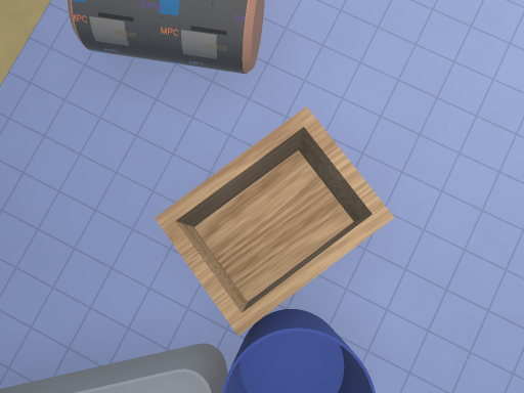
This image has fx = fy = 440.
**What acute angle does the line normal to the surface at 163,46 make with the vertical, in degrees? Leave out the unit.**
68

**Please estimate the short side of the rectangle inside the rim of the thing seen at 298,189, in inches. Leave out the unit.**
2.5

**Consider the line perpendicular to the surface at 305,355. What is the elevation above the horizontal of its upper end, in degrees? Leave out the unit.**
90

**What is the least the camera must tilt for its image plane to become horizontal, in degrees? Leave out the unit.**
8

